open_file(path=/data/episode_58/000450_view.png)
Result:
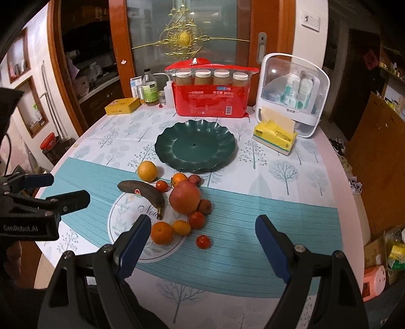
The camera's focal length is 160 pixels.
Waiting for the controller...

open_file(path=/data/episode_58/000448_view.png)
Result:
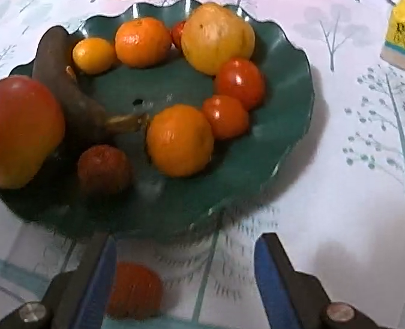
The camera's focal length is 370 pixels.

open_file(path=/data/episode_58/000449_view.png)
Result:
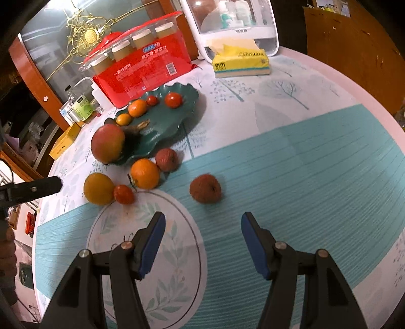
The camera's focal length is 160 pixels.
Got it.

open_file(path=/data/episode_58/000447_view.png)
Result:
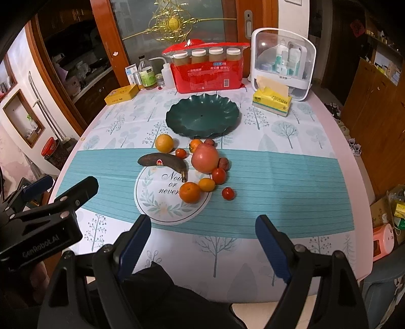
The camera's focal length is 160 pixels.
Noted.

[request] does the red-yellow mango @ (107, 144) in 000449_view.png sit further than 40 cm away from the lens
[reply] no
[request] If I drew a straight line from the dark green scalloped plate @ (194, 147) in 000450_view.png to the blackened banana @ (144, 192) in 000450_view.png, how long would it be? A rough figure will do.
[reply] 21 cm
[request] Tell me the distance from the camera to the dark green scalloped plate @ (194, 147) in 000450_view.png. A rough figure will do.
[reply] 47 cm
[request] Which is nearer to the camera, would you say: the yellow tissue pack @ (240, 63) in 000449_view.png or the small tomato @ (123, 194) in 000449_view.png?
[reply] the small tomato
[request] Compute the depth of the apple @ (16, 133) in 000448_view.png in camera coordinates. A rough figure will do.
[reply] 18 cm
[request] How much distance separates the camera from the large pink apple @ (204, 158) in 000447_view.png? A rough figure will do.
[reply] 34 cm
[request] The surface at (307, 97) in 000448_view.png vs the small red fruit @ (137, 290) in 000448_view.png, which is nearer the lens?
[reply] the small red fruit @ (137, 290) in 000448_view.png
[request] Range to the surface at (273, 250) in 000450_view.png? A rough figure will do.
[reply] 8 cm
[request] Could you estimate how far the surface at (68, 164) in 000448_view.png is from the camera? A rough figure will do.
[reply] 23 cm
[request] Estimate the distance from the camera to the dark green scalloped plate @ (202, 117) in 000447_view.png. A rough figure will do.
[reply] 49 cm
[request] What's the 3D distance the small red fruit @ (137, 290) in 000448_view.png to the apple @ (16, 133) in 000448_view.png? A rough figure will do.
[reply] 11 cm
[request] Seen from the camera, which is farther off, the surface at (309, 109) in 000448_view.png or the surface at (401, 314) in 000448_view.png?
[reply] the surface at (309, 109) in 000448_view.png
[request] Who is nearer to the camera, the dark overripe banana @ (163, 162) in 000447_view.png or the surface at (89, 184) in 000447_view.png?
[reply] the surface at (89, 184) in 000447_view.png
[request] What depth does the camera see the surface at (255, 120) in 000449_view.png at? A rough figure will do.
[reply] 22 cm
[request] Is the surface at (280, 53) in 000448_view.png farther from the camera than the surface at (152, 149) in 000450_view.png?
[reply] no
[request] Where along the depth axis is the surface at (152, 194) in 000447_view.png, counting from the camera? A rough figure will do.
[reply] 37 cm
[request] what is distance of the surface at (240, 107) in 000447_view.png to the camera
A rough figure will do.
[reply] 52 cm
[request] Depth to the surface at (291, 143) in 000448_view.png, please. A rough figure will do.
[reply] 20 cm
